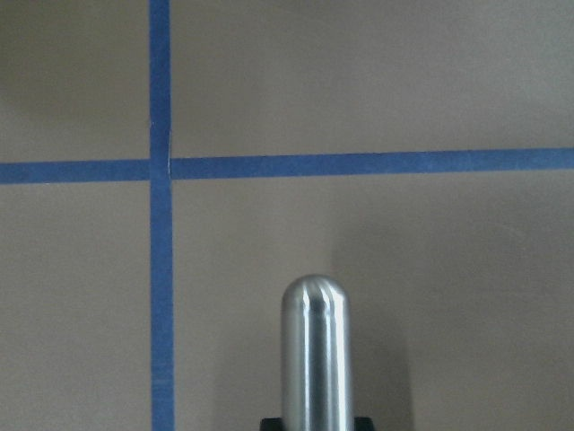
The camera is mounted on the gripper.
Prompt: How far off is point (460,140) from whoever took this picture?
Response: about 18.9 cm

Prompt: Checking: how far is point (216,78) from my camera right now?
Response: about 19.2 cm

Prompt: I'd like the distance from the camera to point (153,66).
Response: about 19.3 cm

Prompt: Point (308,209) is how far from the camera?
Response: about 18.7 cm

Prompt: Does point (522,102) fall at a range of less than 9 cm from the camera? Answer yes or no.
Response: no

